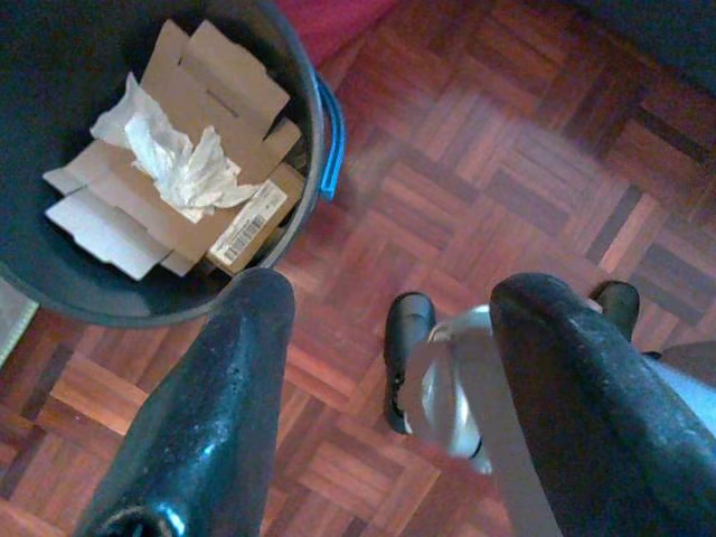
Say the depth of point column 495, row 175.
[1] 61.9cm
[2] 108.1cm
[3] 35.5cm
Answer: 1
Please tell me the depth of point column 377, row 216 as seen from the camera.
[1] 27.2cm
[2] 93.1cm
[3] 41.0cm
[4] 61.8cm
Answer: 4
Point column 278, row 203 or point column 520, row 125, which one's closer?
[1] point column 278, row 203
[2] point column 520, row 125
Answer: 1
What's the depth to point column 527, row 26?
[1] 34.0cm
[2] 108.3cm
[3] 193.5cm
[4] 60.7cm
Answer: 4
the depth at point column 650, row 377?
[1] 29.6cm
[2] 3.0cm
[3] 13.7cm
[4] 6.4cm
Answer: 4
